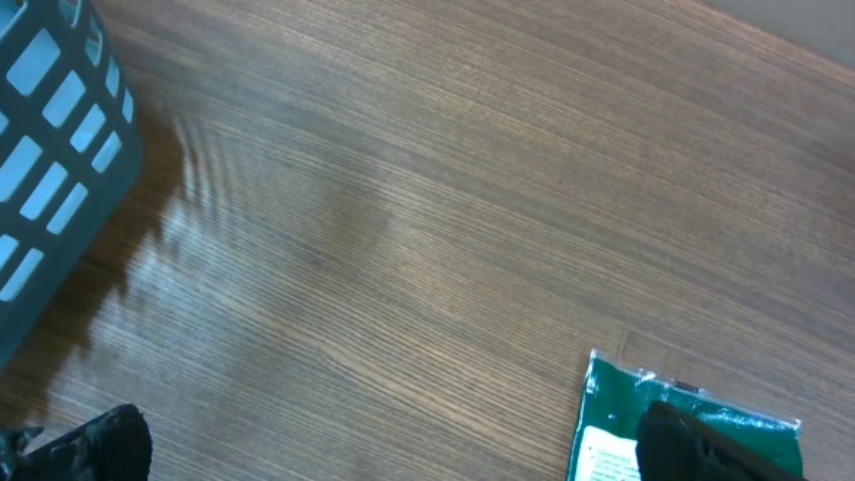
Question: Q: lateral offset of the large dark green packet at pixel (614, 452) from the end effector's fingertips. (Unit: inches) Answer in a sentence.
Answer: Taken left-right from the claw, the large dark green packet at pixel (614, 452) is located 4.9 in right.

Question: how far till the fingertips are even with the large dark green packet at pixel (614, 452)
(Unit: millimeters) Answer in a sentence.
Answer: The axial distance from the jaws to the large dark green packet at pixel (614, 452) is 121 mm.

